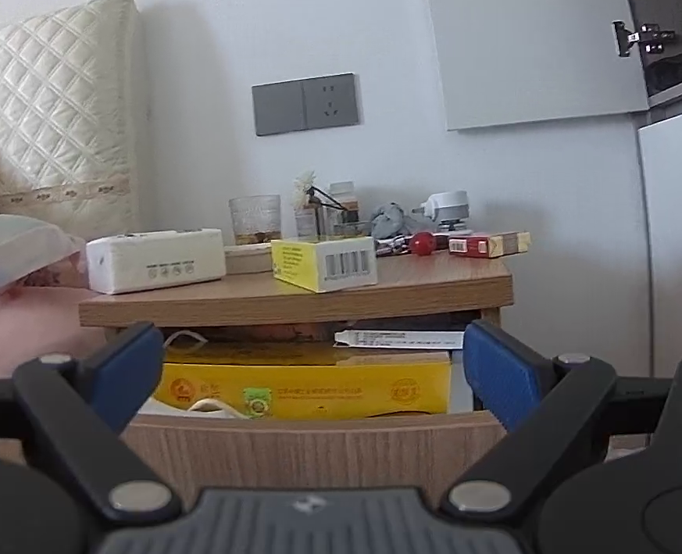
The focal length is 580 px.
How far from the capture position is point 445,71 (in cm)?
89.2

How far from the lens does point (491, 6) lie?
0.86m

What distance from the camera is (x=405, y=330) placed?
0.53m

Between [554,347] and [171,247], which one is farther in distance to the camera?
[554,347]

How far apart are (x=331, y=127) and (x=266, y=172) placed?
5.28 inches

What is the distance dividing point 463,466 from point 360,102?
0.79 metres

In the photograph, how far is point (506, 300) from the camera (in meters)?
0.46

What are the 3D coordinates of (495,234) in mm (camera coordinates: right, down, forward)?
(161, -41, 589)

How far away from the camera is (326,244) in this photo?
1.553ft

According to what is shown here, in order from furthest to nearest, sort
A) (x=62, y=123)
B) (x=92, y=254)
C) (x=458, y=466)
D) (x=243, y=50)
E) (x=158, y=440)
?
(x=243, y=50) > (x=62, y=123) > (x=92, y=254) > (x=158, y=440) > (x=458, y=466)

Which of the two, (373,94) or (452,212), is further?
(373,94)

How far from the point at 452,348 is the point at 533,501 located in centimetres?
45.7

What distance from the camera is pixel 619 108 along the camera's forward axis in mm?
860

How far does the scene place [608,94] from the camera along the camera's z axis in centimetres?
85.9

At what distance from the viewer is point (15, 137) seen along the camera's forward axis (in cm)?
85.7

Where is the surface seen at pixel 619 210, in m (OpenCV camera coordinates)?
(0.475, -0.100, 0.908)

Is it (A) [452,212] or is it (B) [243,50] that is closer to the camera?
(A) [452,212]

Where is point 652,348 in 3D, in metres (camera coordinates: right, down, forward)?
(0.553, 0.144, 0.927)

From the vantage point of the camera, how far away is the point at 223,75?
0.95 m

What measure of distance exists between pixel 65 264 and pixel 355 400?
1.747 ft

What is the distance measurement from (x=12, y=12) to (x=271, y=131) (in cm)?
63.1

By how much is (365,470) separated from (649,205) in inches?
32.62

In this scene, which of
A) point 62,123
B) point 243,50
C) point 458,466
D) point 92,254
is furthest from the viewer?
point 243,50
